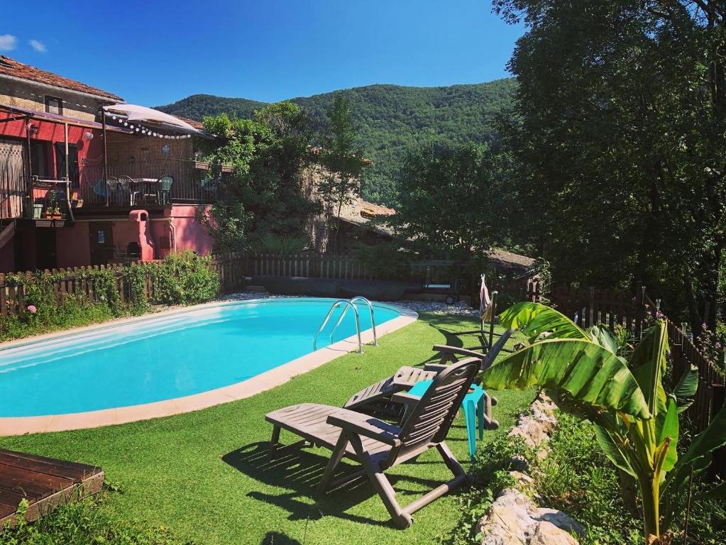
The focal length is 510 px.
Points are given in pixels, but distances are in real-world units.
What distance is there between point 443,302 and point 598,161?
606 centimetres

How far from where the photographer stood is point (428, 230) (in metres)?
17.0

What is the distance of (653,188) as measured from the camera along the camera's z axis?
46.0 feet

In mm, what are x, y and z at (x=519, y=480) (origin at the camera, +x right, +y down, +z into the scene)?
(1247, 1658, 4051)

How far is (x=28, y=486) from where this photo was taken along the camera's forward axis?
386 cm

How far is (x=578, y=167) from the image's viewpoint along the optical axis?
14.5 metres

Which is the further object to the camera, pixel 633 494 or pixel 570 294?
pixel 570 294

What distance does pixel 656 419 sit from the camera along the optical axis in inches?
138

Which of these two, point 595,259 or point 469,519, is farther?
point 595,259

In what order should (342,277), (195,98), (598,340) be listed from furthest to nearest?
(195,98)
(342,277)
(598,340)

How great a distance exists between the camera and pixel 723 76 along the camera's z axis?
12.9m

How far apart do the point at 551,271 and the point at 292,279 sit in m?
8.68

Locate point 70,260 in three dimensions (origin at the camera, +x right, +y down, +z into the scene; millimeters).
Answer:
(-11344, -454, 19672)

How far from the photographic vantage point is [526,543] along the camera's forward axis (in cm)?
314

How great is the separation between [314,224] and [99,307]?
10.8 m

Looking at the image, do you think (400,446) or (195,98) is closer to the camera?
(400,446)

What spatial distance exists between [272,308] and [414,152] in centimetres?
753

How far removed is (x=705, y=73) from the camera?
12.5 meters

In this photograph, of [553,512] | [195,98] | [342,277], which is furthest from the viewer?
[195,98]

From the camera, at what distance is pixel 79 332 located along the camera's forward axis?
38.5 feet

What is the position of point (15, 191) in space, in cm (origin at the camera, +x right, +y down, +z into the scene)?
(-1184, -277, 1727)

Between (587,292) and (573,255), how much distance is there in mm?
6241

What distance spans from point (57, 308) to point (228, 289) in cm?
636
